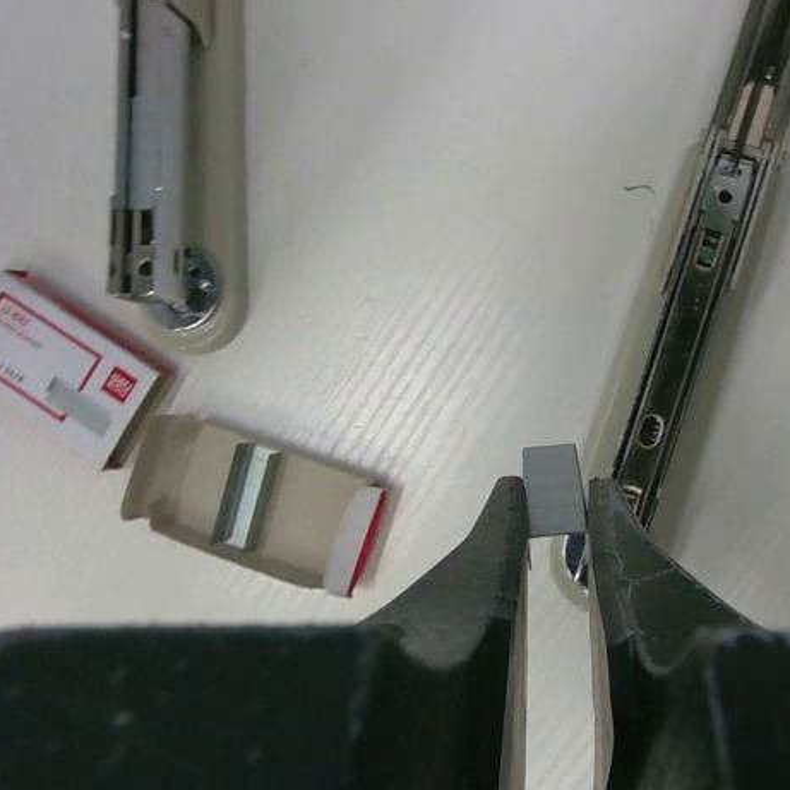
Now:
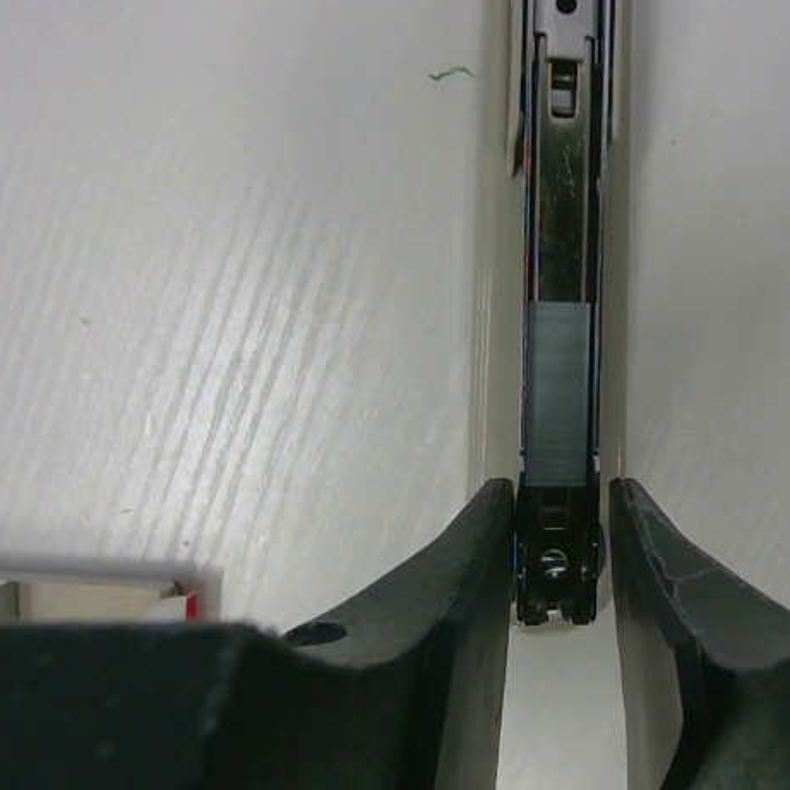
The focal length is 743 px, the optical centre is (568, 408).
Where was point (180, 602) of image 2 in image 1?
[376, 493]
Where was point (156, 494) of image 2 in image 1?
[379, 420]
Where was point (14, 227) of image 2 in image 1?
[345, 233]
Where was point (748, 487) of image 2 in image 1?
[786, 520]
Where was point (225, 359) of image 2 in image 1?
[446, 342]
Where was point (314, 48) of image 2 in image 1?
[554, 158]
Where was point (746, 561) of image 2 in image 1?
[773, 576]
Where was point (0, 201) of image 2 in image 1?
[342, 216]
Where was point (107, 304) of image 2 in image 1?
[384, 291]
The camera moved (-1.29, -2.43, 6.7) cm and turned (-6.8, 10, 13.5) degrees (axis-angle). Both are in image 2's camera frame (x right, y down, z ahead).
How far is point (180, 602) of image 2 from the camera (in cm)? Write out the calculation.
In image 1: (376, 493)
Lens distortion: small
Corrected for the turn = (376, 493) rotated by (6.8, -10, -13.5) degrees = (250, 468)
Parallax in y = 468 − 602 = -134 px
Pixels from centre = 468 − 408 = 60 px
Depth = (focal length × move down − pixels from centre × move ahead) ÷ parallax = (743 × (-2.43) − 60 × 6.7) ÷ (-134) = (-1805.49 − 402) ÷ (-134) = -2207.49 ÷ (-134) = 16.5 cm
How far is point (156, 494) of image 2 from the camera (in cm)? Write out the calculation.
In image 1: (379, 420)
Lens distortion: small
Corrected for the turn = (379, 420) rotated by (6.8, -10, -13.5) degrees = (232, 393)
Parallax in y = 393 − 494 = -101 px
Pixels from centre = 393 − 408 = -15 px
Depth = (focal length × move down − pixels from centre × move ahead) ÷ parallax = (743 × (-2.43) − (-15) × 6.7) ÷ (-101) = (-1805.49 − (-100.5)) ÷ (-101) = -1704.99 ÷ (-101) = 16.9 cm
